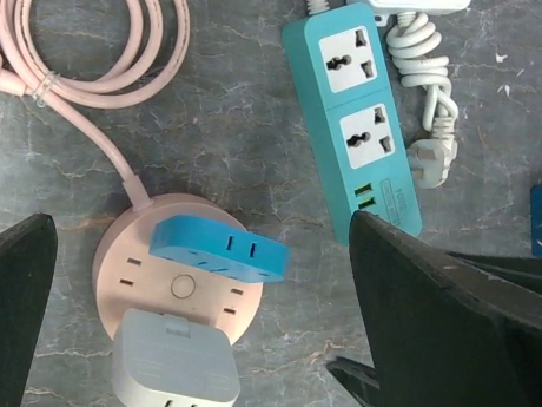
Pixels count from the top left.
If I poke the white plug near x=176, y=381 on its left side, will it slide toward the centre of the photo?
yes
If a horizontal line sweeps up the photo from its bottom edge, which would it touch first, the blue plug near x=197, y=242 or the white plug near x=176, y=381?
the white plug
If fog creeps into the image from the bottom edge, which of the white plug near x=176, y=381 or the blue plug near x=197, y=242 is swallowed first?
the white plug
